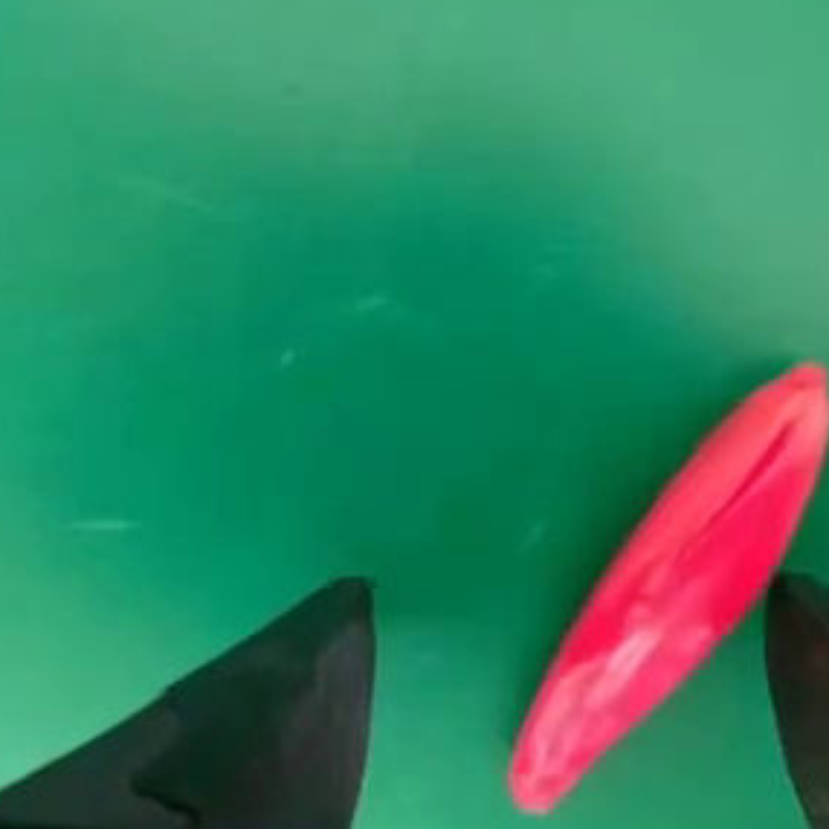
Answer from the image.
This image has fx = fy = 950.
* **the red chilli located at (679, 584) width, estimated:** 1.7 cm.
* **the red chilli located at (679, 584) long side:** 6.5 cm.
* **lens-to-red chilli located at (679, 584) distance:** 10.9 cm.
